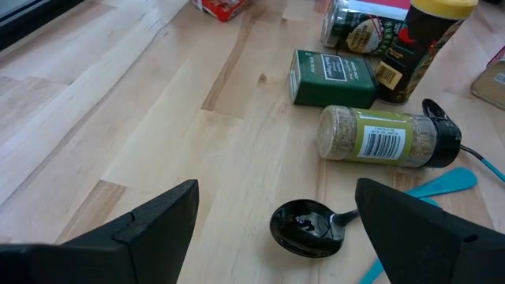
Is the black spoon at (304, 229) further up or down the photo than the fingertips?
Down.

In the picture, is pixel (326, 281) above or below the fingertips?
Below.

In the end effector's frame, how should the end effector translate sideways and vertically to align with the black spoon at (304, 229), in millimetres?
20 millimetres to the right, 47 millimetres down.

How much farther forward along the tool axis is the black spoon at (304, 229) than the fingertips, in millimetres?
33 millimetres.

